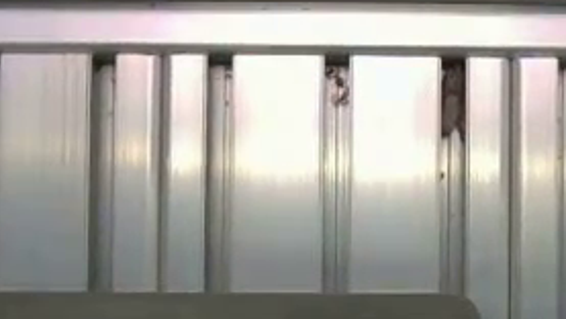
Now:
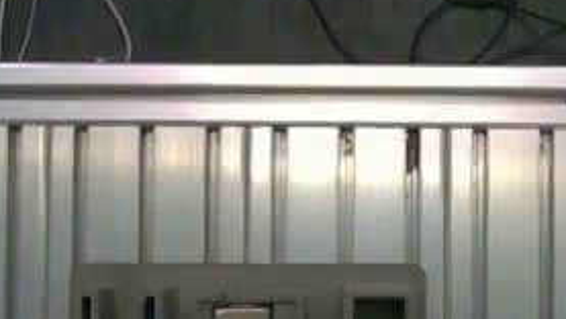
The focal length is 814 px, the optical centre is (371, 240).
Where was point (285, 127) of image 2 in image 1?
[229, 56]
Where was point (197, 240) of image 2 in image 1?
[75, 255]
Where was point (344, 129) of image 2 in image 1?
[333, 60]
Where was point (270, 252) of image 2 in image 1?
[203, 275]
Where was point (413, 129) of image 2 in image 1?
[458, 59]
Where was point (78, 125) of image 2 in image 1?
out of view
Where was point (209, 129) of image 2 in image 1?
[97, 60]
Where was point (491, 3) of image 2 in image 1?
out of view
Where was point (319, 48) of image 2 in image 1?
hidden
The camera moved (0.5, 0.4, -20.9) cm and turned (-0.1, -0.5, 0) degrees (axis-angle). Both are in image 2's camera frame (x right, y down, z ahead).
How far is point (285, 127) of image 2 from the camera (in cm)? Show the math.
Match in image 1: (229, 56)
Lens distortion: small
Without the rotation = (229, 56) rotated by (0.1, 0.5, 0) degrees = (236, 55)
Shift in y = 55 - 127 = -72 px
Pixels from centre = 55 - 240 = -185 px
Depth = (focal length · move down - pixels from centre · move ahead) / shift = (814 · 0.4 - (-185) · (-20.9)) / (-72) = (325.6 - 3866.5) / (-72) = -3540.9 / (-72) = 49.2 cm
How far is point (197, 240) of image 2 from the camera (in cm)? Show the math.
Match in image 1: (75, 255)
Lens distortion: small
Without the rotation = (75, 255) rotated by (0.1, 0.5, 0) degrees = (83, 254)
Shift in x = 83 - 197 = -114 px
Pixels from centre = 83 - 371 = -288 px
Depth = (focal length · move right - pixels from centre · move ahead) / shift = (814 · 0.5 - (-288) · (-20.9)) / (-114) = (407 - 6019.2) / (-114) = -5612.2 / (-114) = 49.2 cm
